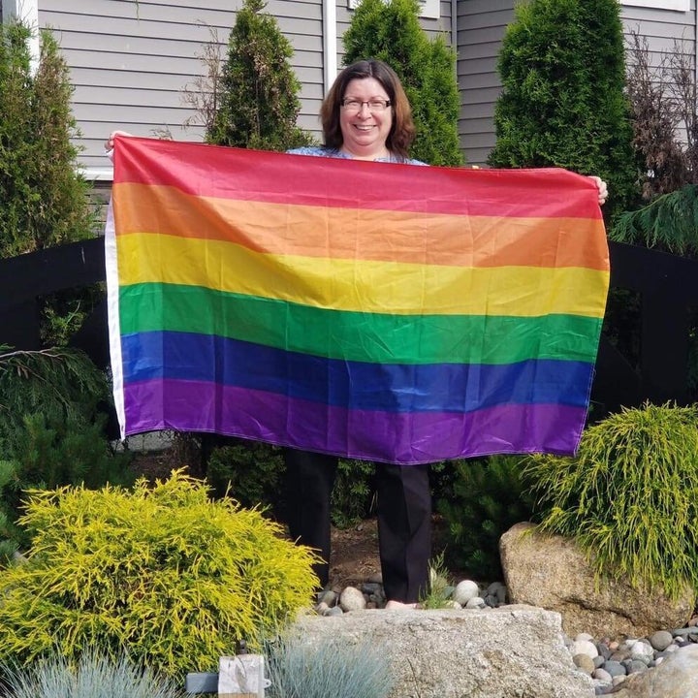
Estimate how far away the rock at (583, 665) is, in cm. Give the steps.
Edges: (573, 656), (594, 669)
True size ≈ 9.6 cm
Apparent size = √((594 - 573)² + (669 - 656)²) = 25 px
Focal length ≈ 1070 px
Distance = focal length · true size / apparent size = 1070 · 9.6 / 25 = 410.9 cm
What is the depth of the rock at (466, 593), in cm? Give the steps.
Edges: (453, 600), (476, 583)
True size ≈ 12.1 cm
Apparent size = √((476 - 453)² + (600 - 583)²) = 29 px
Distance = focal length · true size / apparent size = 1070 · 12.1 / 29 = 446.4 cm
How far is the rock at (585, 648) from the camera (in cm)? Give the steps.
Edges: (569, 647), (598, 651)
True size ≈ 11.3 cm
Apparent size = √((598 - 569)² + (651 - 647)²) = 29 px
Distance = focal length · true size / apparent size = 1070 · 11.3 / 29 = 416.9 cm
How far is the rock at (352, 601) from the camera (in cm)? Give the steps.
Edges: (339, 599), (365, 599)
True size ≈ 11.0 cm
Apparent size = 365 - 339 = 26 px
Distance = focal length · true size / apparent size = 1070 · 11.0 / 26 = 452.7 cm
